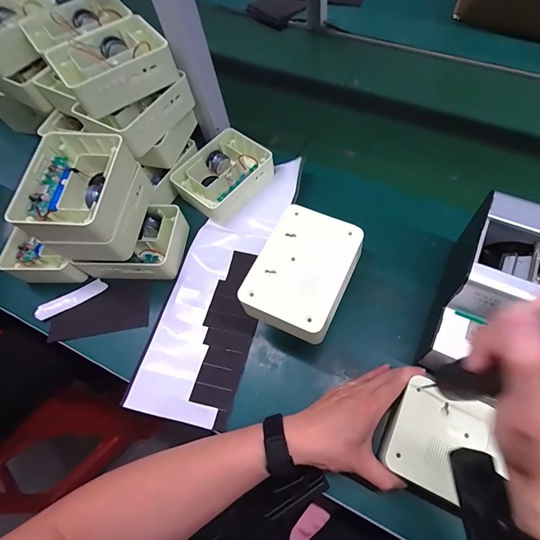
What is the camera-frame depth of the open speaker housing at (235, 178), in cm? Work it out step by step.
Edge pixels: (192, 205), (257, 142)
Physical span parallel to the image plane ≈ 15.1 cm
Span in pixels = √((257 - 192)² + (205 - 142)²) = 91 px
Focal length ≈ 330 px
Distance = focal length · physical span / span in pixels = 330 · 15.1 / 91 = 54.8 cm
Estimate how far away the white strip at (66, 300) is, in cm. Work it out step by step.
Edge pixels: (34, 316), (106, 283)
Physical span parallel to the image plane ≈ 11.7 cm
Span in pixels = √((106 - 34)² + (316 - 283)²) = 79 px
Distance = focal length · physical span / span in pixels = 330 · 11.7 / 79 = 48.9 cm
